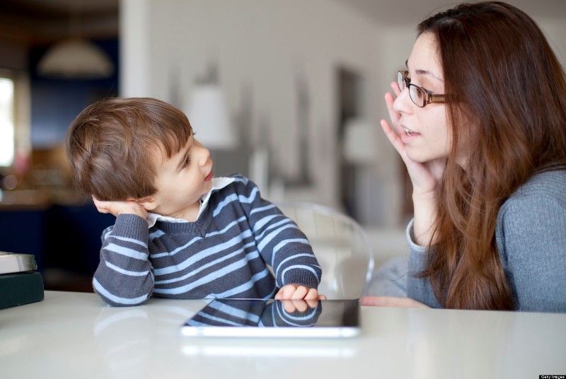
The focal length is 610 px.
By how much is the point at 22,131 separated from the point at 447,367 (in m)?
8.37

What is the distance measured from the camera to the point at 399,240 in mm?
3711

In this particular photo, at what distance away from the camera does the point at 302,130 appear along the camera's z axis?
581 centimetres

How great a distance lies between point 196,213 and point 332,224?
5.07 feet

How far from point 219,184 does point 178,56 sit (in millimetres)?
2931

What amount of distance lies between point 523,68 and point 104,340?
0.91m

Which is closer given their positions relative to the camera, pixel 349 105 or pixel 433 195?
pixel 433 195

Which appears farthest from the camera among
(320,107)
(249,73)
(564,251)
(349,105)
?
(349,105)

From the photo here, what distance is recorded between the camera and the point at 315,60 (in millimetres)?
6121

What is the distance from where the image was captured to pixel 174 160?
3.70 ft

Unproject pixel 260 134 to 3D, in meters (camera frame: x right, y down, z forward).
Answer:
(-0.18, -0.44, 4.94)

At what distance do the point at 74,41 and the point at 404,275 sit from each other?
4.95 metres

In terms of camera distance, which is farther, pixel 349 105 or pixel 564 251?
pixel 349 105

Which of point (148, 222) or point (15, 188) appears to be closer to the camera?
point (148, 222)

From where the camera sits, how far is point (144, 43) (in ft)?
12.2

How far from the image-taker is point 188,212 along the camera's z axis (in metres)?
1.22

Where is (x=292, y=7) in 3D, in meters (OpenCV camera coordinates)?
(0.09, -1.67, 5.62)

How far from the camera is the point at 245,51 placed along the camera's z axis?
15.6 ft

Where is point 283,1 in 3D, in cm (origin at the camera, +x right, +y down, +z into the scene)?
(0, -166, 544)

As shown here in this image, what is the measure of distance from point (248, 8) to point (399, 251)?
2334 mm

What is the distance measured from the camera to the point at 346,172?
23.9 feet

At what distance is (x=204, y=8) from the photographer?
4.25 metres

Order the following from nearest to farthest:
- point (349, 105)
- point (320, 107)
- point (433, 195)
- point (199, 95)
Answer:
point (433, 195) < point (199, 95) < point (320, 107) < point (349, 105)
